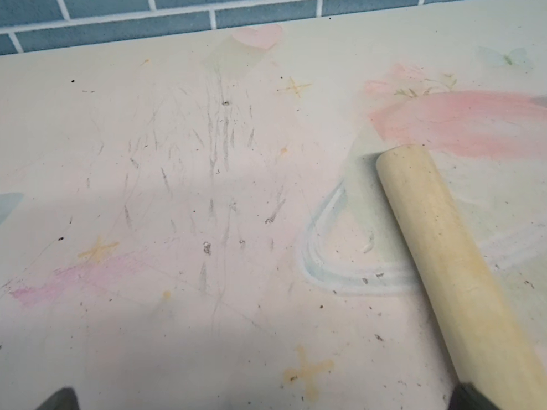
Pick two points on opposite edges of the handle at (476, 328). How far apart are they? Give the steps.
True size: about 3.3 cm
Opposite edges: (446, 345), (512, 310)
Size in pixels = sqrt((512 - 446)^2 + (345 - 310)^2) = 75 px
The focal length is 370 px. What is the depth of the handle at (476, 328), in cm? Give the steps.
Depth = focal length * true size / size in pixels = 370 * 3.3 / 75 = 16.3 cm
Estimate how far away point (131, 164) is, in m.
0.26
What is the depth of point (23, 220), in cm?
23.5
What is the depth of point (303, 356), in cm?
17.6
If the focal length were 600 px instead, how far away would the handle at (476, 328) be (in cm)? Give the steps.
Depth = focal length * true size / size in pixels = 600 * 3.3 / 75 = 26.4 cm
